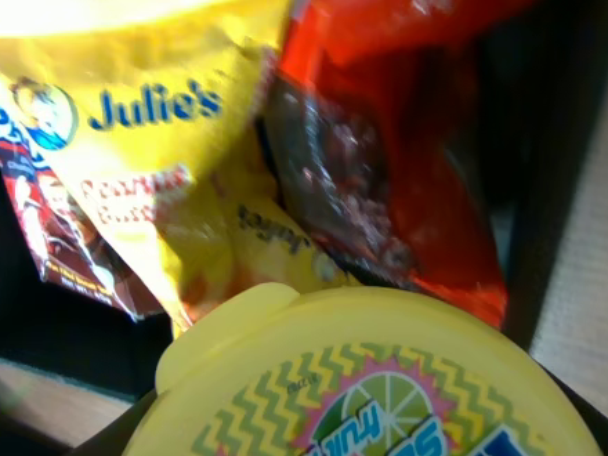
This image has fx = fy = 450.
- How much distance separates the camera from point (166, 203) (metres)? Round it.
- Looks like 0.09 m.
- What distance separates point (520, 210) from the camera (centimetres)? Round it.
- Approximately 16 cm.
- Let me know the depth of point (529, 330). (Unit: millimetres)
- 178 mm, roughly.
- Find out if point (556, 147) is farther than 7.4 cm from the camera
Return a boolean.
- True
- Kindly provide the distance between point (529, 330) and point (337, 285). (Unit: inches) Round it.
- Looks like 4 in.
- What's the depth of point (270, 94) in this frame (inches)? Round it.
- Looks like 4 in.
